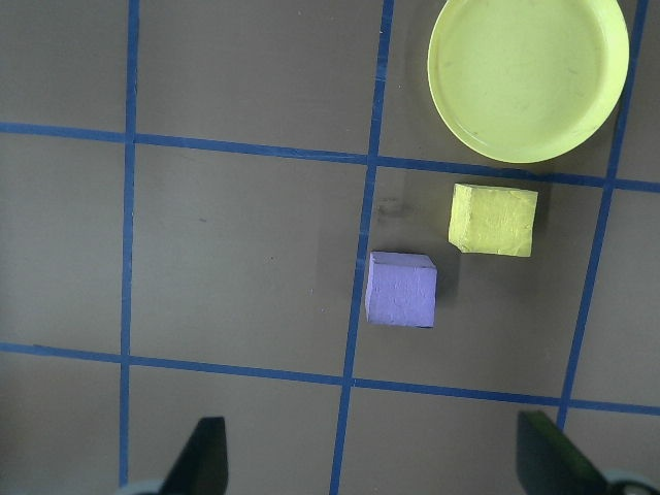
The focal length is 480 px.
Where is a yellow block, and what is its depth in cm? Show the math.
Pixel: (493, 220)
Edges: (450, 217), (533, 224)
Size in pixels = sqrt((533 - 450)^2 + (224 - 217)^2) = 83 px
Real size ≈ 7.7 cm
Distance from the camera = focal length * real size / size in pixels = 480 * 7.7 / 83 = 44.5 cm
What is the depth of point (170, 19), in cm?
45.4
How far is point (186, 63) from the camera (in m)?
0.461
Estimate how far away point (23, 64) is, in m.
0.465
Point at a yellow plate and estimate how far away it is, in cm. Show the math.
Pixel: (529, 77)
Edges: (428, 81), (624, 81)
Size in pixels = 624 - 428 = 196 px
Real size ≈ 18.2 cm
Distance from the camera = focal length * real size / size in pixels = 480 * 18.2 / 196 = 44.6 cm
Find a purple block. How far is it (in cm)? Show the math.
Pixel: (401, 290)
Edges: (398, 325), (404, 253)
Size in pixels = sqrt((404 - 398)^2 + (325 - 253)^2) = 72 px
Real size ≈ 7.2 cm
Distance from the camera = focal length * real size / size in pixels = 480 * 7.2 / 72 = 48.0 cm
